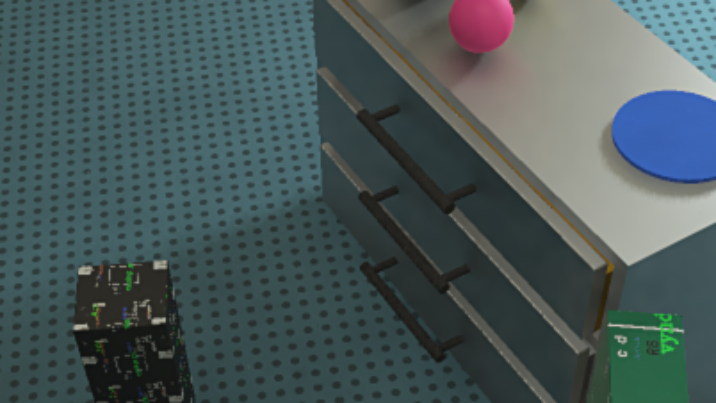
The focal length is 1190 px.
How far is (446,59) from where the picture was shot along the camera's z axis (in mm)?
994

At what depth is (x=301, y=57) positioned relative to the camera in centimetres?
148.7

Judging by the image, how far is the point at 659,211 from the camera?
0.87 metres

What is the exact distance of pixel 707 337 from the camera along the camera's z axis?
979 millimetres

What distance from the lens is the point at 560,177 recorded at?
2.931 feet

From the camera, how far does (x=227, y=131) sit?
4.572ft

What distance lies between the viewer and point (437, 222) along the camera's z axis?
1.05 meters

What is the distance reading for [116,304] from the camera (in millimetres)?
957

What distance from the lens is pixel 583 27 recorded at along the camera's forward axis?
3.352ft
